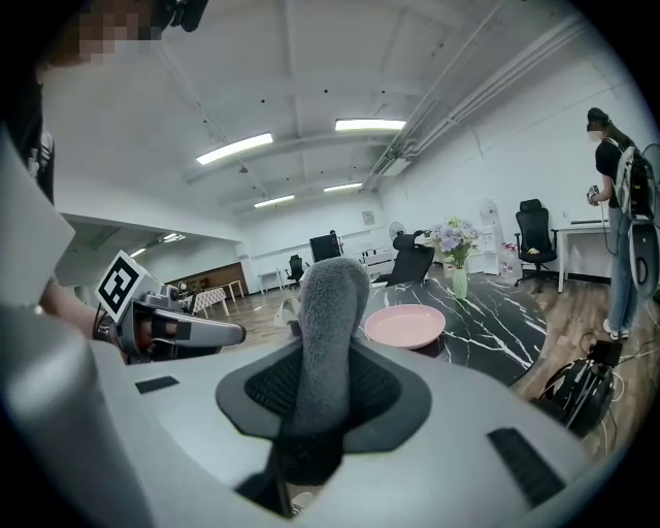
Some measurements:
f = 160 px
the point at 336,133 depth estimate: 111.9 in
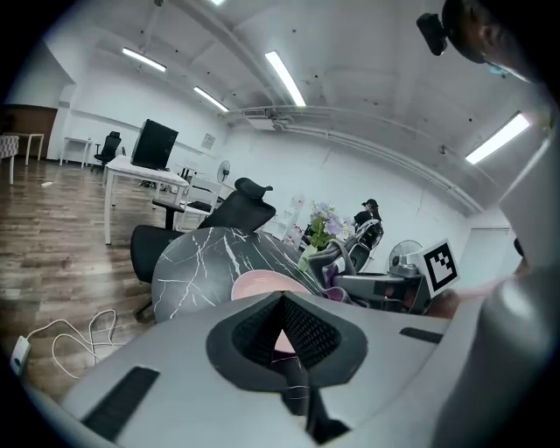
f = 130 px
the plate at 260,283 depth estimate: 14.7 in
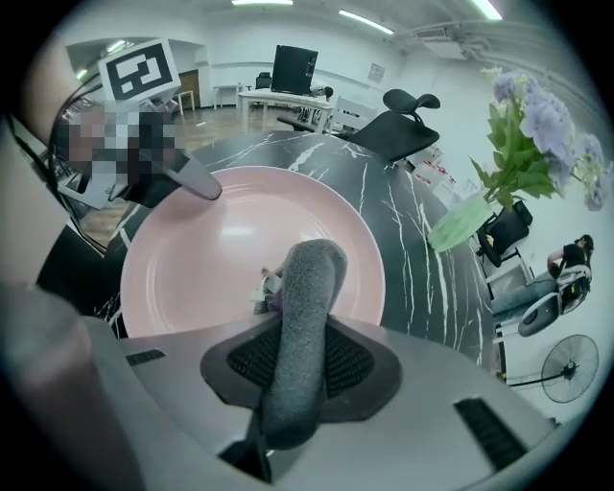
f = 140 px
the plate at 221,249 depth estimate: 5.6 in
